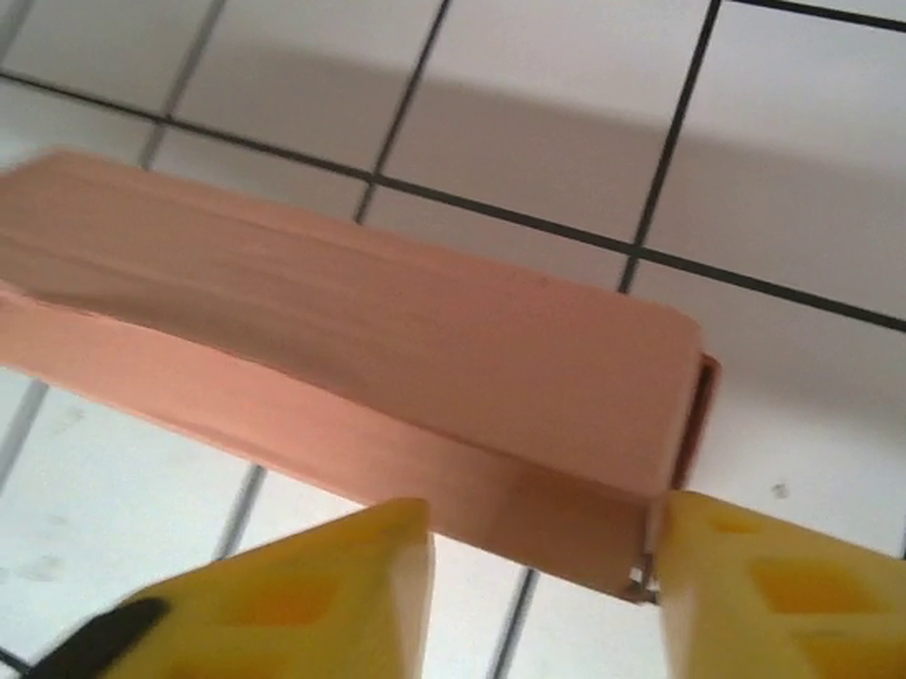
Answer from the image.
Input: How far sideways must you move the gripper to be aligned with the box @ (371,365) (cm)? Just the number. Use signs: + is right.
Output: -2.8
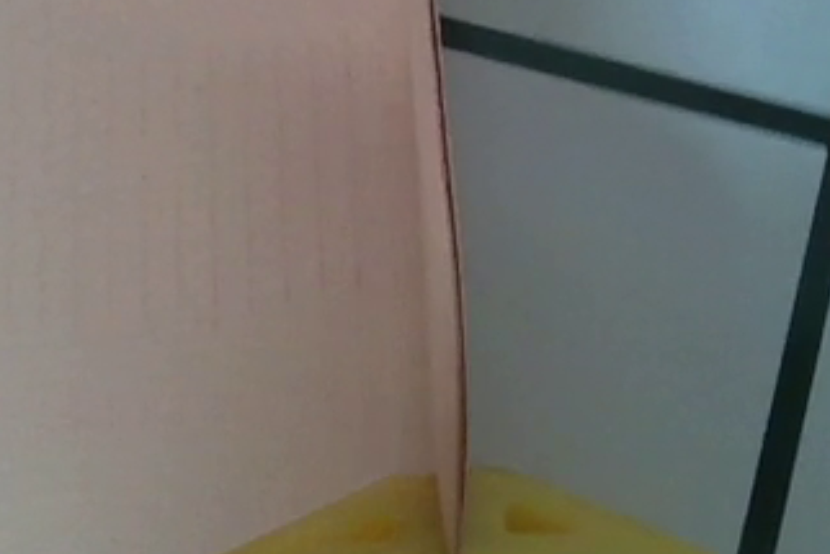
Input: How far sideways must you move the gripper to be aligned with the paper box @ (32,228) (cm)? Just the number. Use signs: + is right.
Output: -5.0
